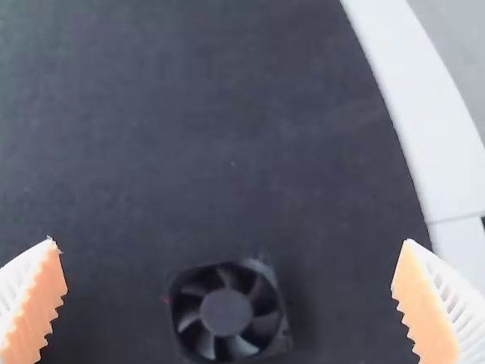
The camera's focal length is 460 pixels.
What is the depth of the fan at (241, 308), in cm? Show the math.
Real size ≈ 9.0 cm
Edges: (174, 323), (280, 301)
Apparent size = sqrt((280 - 174)^2 + (323 - 301)^2) = 108 px
Distance = focal length * real size / apparent size = 460 * 9.0 / 108 = 38.3 cm
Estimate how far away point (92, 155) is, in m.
0.481
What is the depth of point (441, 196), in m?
0.461
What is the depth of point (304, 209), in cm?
44.7
